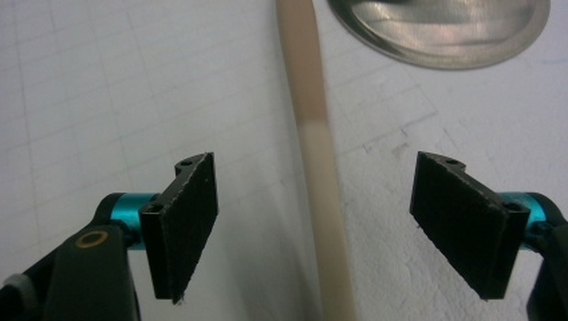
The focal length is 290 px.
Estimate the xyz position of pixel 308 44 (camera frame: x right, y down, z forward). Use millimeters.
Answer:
(15, -68, 173)

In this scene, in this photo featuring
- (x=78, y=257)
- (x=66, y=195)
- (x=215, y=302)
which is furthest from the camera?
(x=66, y=195)

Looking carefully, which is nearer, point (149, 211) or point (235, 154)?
point (149, 211)

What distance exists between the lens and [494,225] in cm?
6.4

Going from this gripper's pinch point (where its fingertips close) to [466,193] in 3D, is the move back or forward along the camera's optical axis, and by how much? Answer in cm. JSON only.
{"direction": "back", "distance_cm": 3.9}

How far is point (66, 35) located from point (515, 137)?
0.910 feet

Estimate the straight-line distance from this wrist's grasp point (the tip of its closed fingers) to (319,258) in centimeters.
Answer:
4.4

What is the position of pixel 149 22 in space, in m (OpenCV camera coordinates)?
(-0.089, -0.092, 0.192)

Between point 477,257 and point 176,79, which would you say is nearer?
point 477,257

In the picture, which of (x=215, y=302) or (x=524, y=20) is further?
(x=524, y=20)

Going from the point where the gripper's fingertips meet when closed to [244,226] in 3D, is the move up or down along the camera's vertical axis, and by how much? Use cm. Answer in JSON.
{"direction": "down", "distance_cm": 2.6}

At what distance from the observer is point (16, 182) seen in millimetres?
153

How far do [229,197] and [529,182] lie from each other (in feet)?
0.492

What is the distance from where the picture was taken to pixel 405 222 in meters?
0.139

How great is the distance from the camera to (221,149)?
0.156 m

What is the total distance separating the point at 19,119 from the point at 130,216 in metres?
0.155

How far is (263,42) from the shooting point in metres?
0.183

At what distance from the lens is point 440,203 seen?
8.4 cm

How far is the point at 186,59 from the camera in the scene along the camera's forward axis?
0.179 metres

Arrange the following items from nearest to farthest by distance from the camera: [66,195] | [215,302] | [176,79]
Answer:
1. [215,302]
2. [66,195]
3. [176,79]

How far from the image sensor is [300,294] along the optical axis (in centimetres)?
12.8

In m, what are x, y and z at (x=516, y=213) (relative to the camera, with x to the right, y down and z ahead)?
(0.049, 0.011, 0.061)

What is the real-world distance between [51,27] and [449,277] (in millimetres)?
276

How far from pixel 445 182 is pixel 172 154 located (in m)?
0.129

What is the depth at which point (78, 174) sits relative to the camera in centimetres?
15.3

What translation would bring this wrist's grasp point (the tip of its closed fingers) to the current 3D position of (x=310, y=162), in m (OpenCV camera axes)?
(0.004, -0.005, 0.036)

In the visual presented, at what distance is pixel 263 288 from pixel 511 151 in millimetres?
143
